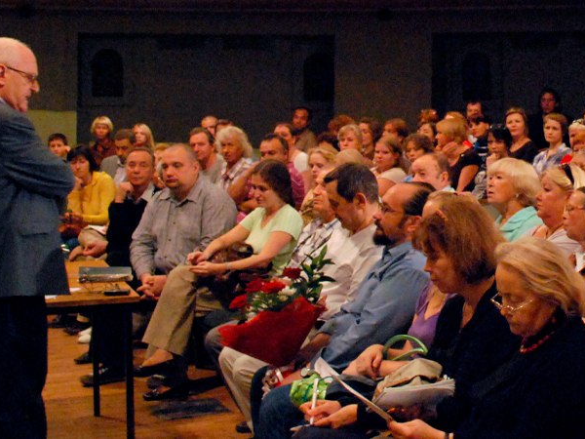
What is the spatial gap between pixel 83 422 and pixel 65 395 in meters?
0.53

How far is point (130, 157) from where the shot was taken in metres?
6.40

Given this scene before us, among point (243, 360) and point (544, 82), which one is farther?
point (544, 82)

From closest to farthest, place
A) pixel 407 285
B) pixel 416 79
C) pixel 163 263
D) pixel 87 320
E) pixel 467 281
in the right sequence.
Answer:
pixel 467 281 → pixel 407 285 → pixel 163 263 → pixel 87 320 → pixel 416 79

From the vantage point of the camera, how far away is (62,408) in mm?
5586

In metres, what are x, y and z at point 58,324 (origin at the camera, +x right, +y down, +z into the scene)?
(-1.46, 0.66, 7.78)

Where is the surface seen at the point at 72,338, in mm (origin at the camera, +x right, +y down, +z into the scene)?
(-1289, 702, 7314)

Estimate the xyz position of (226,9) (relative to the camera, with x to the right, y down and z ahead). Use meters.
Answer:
(-0.73, -2.36, 13.65)

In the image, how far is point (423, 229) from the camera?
3359 millimetres

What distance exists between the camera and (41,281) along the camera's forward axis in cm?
376

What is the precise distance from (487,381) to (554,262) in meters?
0.35

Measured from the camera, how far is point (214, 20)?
13823 millimetres

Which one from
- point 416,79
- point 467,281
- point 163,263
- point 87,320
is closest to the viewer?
point 467,281

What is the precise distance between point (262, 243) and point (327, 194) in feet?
2.84

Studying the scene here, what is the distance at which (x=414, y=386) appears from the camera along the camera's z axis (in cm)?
319

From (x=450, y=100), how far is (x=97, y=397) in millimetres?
9360

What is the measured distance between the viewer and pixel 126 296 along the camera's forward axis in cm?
473

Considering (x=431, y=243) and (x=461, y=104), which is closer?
(x=431, y=243)

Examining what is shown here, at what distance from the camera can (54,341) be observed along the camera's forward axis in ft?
23.7

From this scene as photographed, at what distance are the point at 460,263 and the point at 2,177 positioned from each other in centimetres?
140

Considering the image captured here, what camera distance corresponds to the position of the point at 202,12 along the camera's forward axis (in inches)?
542

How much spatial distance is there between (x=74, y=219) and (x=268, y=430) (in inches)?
159

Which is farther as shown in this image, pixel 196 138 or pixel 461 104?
pixel 461 104
